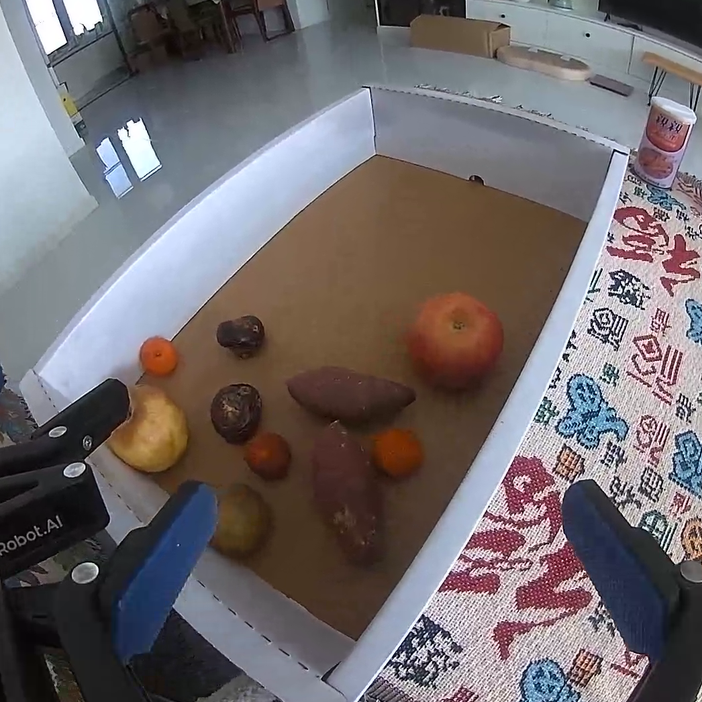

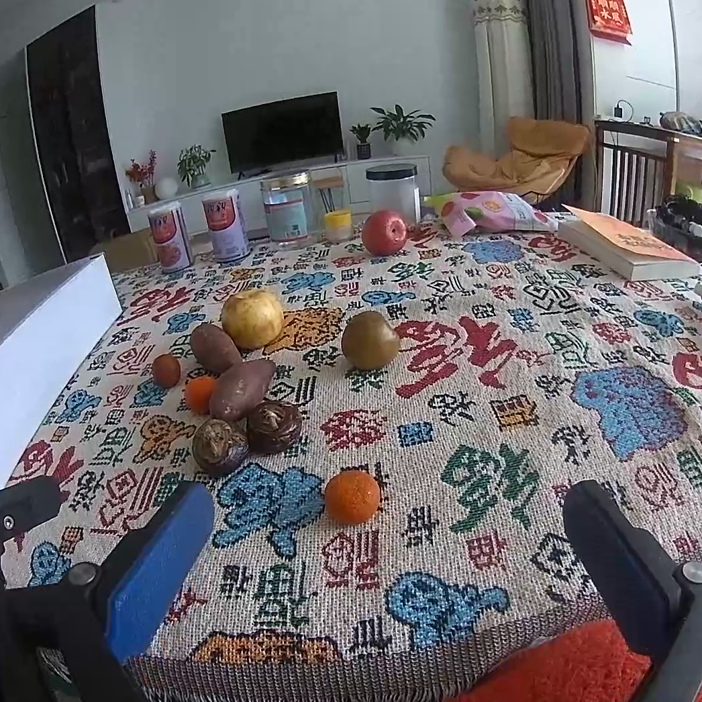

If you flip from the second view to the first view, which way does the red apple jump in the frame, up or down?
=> down
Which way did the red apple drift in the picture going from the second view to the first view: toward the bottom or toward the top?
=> toward the bottom
